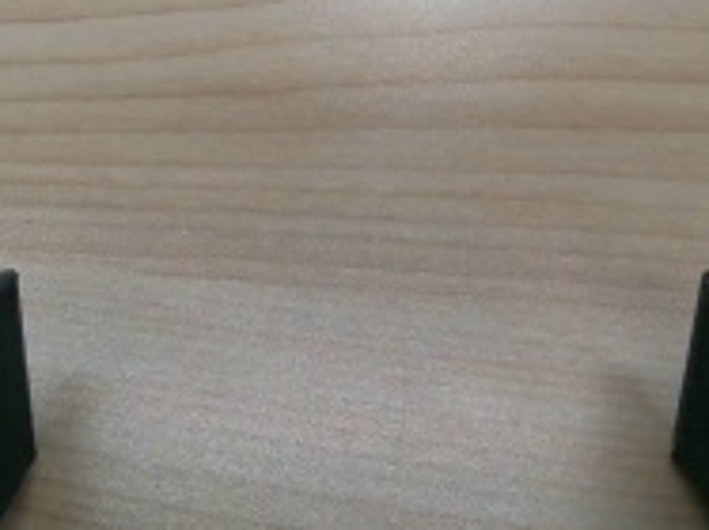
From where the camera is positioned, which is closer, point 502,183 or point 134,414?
point 134,414

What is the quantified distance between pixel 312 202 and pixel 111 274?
3.0cm

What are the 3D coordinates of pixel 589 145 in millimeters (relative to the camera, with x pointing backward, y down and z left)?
(-126, -18, -35)

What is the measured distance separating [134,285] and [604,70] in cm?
8.0

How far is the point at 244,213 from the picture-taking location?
0.117m

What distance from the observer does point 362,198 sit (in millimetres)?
119

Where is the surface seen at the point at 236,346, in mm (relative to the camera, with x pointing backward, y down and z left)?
(-107, 11, 16)

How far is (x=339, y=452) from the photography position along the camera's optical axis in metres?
0.101

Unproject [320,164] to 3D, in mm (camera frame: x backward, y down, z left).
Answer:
(-122, -15, 5)

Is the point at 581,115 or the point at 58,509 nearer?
the point at 58,509

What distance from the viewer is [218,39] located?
0.434 ft

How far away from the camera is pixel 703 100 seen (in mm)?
132

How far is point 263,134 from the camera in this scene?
0.124m

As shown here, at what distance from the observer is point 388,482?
10.0cm

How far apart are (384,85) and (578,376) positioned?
0.174ft

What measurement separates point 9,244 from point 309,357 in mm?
45

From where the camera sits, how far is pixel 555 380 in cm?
10.8

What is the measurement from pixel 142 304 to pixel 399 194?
0.130 ft

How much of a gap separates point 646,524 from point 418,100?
6.8cm

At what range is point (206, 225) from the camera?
11.5 cm

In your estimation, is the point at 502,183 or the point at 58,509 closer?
the point at 58,509
